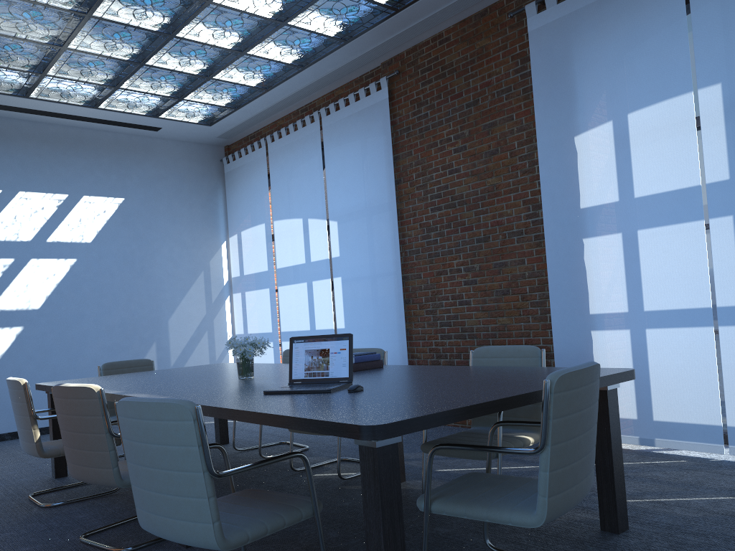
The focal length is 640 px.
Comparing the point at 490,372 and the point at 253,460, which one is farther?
the point at 253,460

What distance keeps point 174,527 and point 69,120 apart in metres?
7.33

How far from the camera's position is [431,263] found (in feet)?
21.8

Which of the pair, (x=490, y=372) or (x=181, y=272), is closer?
(x=490, y=372)

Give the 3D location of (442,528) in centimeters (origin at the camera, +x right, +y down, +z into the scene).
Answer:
(41, 123, 345)

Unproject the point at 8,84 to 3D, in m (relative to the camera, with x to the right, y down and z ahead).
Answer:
(-3.95, -2.38, 6.98)

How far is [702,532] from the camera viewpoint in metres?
3.11

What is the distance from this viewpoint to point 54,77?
22.7ft

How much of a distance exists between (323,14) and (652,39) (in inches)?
114

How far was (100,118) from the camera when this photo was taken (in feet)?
27.1

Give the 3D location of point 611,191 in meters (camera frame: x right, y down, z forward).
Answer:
(1.92, -0.87, 5.02)

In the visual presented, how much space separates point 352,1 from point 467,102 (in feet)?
4.69

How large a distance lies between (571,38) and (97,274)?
21.4 ft

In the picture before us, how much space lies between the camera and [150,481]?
8.06 ft

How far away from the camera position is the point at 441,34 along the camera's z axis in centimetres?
641

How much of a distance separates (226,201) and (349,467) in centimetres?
600

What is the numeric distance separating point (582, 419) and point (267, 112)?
7041 millimetres

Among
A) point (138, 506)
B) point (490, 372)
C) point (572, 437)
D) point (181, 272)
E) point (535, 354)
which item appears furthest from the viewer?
point (181, 272)

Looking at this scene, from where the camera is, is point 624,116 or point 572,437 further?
point 624,116

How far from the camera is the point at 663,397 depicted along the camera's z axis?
187 inches

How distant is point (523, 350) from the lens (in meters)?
3.99

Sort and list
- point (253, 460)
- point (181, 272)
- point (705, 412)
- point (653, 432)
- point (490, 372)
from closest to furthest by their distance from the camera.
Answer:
point (490, 372), point (705, 412), point (653, 432), point (253, 460), point (181, 272)

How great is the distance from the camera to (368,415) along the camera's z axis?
2.34 meters
